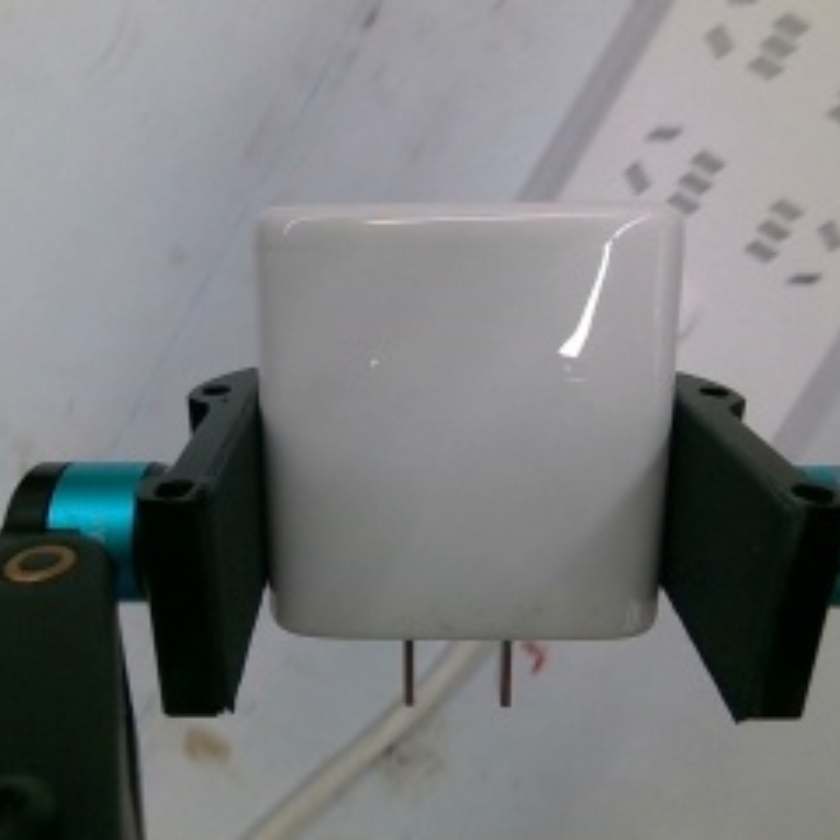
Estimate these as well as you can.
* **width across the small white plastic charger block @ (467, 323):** 1.9 in.
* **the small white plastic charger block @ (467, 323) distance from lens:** 3.5 in.
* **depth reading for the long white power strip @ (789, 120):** 8.2 in.
